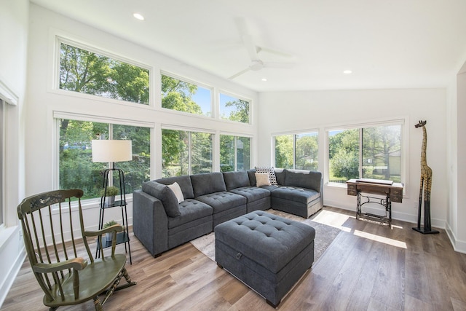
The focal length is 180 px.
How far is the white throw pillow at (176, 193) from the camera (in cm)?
308.4
